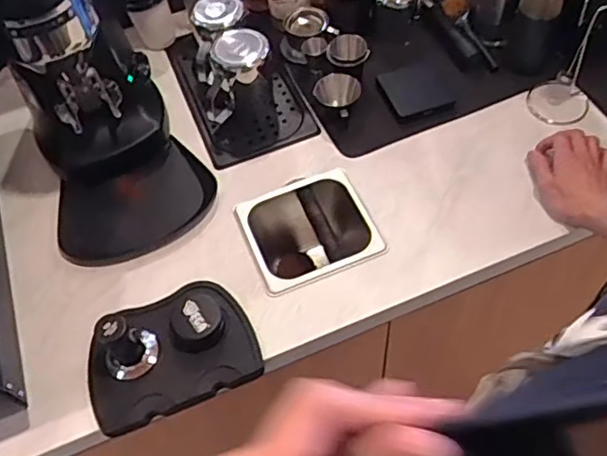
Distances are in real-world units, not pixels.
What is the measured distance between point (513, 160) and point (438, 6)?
1.010 ft

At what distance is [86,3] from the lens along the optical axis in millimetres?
711

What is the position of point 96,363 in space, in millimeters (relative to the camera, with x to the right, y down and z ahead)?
(-247, 161, 710)

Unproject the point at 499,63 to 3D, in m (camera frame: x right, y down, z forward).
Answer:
(0.311, -0.261, 0.942)

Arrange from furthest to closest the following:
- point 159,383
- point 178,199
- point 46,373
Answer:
point 178,199 → point 46,373 → point 159,383

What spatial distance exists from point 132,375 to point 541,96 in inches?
27.95

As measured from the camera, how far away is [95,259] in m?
0.808

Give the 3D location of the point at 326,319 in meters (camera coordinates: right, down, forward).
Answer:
(0.028, 0.114, 0.740)

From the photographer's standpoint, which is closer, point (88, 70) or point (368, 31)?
point (88, 70)

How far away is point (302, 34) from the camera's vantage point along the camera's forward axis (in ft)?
3.174

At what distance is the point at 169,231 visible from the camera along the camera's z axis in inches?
33.19

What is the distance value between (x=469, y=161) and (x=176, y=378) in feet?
1.657

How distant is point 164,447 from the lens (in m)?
0.845

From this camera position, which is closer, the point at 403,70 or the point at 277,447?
the point at 277,447

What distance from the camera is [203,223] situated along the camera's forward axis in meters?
0.826

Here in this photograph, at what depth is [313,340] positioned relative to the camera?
733 millimetres

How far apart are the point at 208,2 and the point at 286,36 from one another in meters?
0.145

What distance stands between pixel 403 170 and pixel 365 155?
6.0 cm

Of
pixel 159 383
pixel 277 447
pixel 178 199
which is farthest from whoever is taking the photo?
pixel 178 199

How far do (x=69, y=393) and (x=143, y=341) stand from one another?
4.93 inches

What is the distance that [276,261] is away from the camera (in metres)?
0.944

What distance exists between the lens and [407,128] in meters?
0.902

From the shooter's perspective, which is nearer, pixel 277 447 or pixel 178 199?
pixel 277 447
